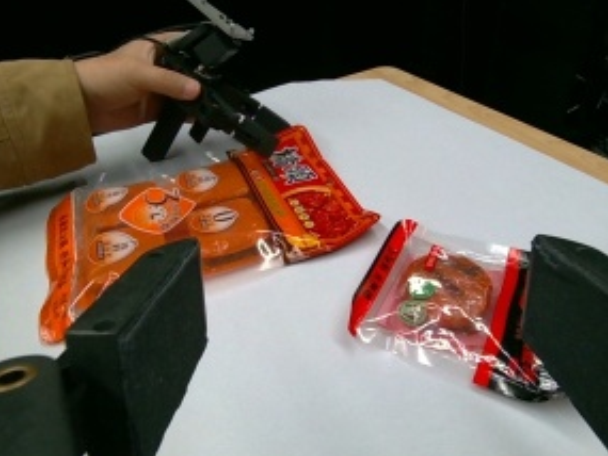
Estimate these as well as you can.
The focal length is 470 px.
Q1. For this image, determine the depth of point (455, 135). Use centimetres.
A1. Around 50.4 cm.

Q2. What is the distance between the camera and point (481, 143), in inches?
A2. Around 19.1 in.

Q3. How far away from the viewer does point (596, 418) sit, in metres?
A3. Around 0.075 m.

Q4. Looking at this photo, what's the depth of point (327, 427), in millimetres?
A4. Around 253 mm.

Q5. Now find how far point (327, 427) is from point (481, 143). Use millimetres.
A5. Around 353 mm.

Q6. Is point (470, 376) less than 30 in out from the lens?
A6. Yes.

